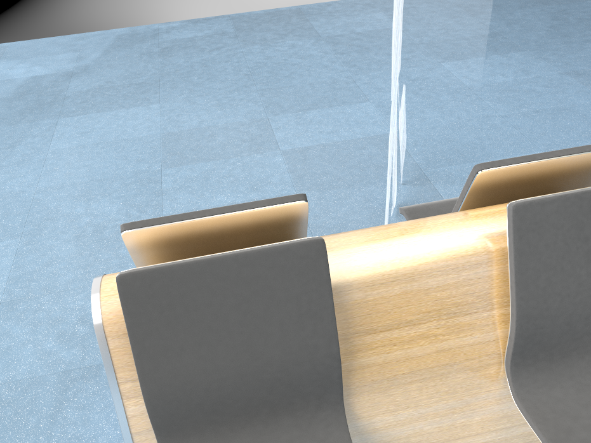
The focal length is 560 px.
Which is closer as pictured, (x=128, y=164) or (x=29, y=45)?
(x=128, y=164)

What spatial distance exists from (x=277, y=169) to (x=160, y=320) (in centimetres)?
211

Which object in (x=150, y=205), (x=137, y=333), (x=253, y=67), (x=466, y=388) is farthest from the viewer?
(x=253, y=67)

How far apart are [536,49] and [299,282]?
13.4 feet

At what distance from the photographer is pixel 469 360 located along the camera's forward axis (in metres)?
1.56

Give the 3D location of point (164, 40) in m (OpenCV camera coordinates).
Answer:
(-1.26, -1.73, 5.41)

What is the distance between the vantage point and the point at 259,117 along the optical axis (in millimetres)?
3915

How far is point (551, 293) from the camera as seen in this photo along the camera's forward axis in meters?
1.46

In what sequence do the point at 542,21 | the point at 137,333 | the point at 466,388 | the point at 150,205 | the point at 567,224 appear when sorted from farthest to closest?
the point at 542,21
the point at 150,205
the point at 466,388
the point at 567,224
the point at 137,333

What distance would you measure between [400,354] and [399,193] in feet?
5.39

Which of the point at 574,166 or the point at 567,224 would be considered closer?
the point at 567,224

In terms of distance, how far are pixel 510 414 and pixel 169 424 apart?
3.19ft

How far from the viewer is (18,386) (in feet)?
7.10

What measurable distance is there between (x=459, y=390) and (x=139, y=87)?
12.2 ft

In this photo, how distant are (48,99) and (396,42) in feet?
10.5

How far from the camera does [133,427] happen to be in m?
1.44

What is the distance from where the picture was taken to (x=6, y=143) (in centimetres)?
385

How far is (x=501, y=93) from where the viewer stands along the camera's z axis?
13.0 ft

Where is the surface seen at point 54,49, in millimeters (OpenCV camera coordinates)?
(-2305, -1641, 5402)

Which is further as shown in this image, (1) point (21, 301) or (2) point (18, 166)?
(2) point (18, 166)

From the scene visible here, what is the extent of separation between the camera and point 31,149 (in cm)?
376

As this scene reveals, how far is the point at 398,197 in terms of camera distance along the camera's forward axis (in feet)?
9.92

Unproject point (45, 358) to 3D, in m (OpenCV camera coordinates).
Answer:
(-1.01, 0.56, 2.27)
